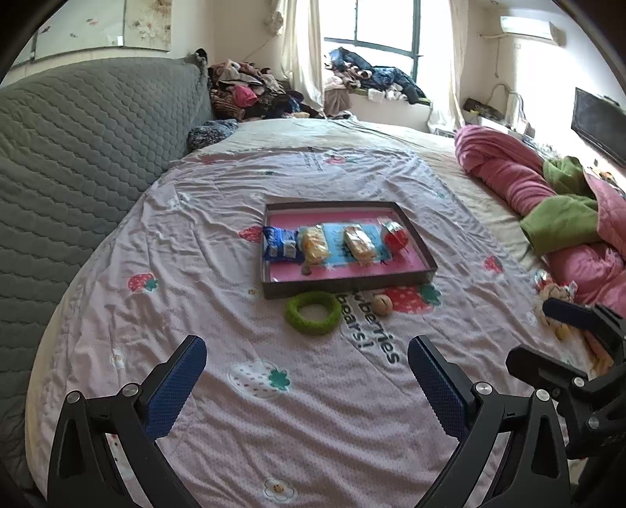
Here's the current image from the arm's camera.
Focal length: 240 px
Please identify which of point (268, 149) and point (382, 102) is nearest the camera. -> Point (268, 149).
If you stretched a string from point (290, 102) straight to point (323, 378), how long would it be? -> Around 77.2 inches.
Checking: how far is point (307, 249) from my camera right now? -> Around 16.4 inches.
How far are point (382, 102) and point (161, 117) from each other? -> Around 96.6 inches.
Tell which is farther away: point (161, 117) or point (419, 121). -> Point (419, 121).
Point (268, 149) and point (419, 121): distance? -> Around 101.8 inches.
